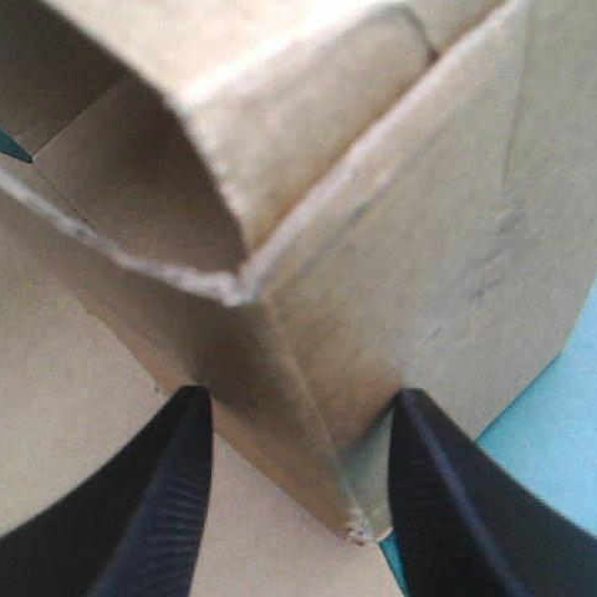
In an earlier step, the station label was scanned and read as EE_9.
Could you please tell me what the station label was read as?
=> It was read as EE_9.
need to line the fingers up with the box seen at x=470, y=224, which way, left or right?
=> Right
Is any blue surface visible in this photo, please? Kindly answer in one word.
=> Yes
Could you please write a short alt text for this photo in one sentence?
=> A close-up of a brown cardboard box with its corner between two dark gripper fingers.
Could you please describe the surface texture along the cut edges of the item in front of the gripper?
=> The cut edges look rough and slightly frayed, with a paler, worn appearance.
